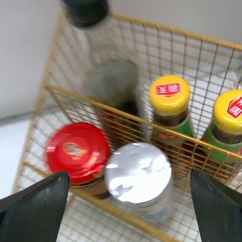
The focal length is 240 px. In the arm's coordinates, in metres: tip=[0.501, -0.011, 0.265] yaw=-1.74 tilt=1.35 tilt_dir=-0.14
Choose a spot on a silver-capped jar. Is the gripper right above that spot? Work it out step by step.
Silver-capped jar: pixel (137, 172)
Going straight down, the gripper lands at: (140, 195)
Gap right in the image ≈ -0.001 m
Gap up in the image ≈ 0.019 m
Image right, in the arm's axes = (cos(yaw), sin(yaw)) = (cos(-1.74), sin(-1.74)) = (-0.168, -0.986)
Image up, in the arm's axes = (-sin(yaw), cos(yaw)) = (0.986, -0.168)
Move = gap right × image right + gap up × image up = -0.001 × (-0.168, -0.986) + 0.019 × (0.986, -0.168) = (0.019, -0.002) m
New position = tip + move = (0.501, -0.011) + (0.019, -0.002) = (0.520, -0.013) m
Distance to move = √(0.019² + (-0.002)²) = 0.019 m
Lined up (within 0.02 m)? 0.019 < 0.02, so yes
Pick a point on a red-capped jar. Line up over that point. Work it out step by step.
Red-capped jar: pixel (77, 153)
Going straight down, the gripper lands at: (140, 195)
Gap right in the image ≈ -0.063 m
Gap up in the image ≈ 0.047 m
Image right, in the arm's axes = (cos(yaw), sin(yaw)) = (cos(-1.74), sin(-1.74)) = (-0.168, -0.986)
Image up, in the arm's axes = (-sin(yaw), cos(yaw)) = (0.986, -0.168)
Move = gap right × image right + gap up × image up = -0.063 × (-0.168, -0.986) + 0.047 × (0.986, -0.168) = (0.057, 0.054) m
New position = tip + move = (0.501, -0.011) + (0.057, 0.054) = (0.558, 0.043) m
Distance to move = √(0.057² + 0.054²) = 0.079 m
Lined up before the move (within 0.02 m)? 0.079 ≥ 0.02, so no
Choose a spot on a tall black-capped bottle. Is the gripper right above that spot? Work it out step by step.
Tall black-capped bottle: pixel (115, 82)
Going straight down, the gripper lands at: (140, 195)
Gap right in the image ≈ -0.016 m
Gap up in the image ≈ 0.096 m
Image right, in the arm's axes = (cos(yaw), sin(yaw)) = (cos(-1.74), sin(-1.74)) = (-0.168, -0.986)
Image up, in the arm's axes = (-sin(yaw), cos(yaw)) = (0.986, -0.168)
Move = gap right × image right + gap up × image up = -0.016 × (-0.168, -0.986) + 0.096 × (0.986, -0.168) = (0.097, 0.000) m
New position = tip + move = (0.501, -0.011) + (0.097, 0.000) = (0.598, -0.011) m
Distance to move = √(0.097² + 0.000²) = 0.097 m
Lined up (within 0.02 m)? 0.097 ≥ 0.02, so no
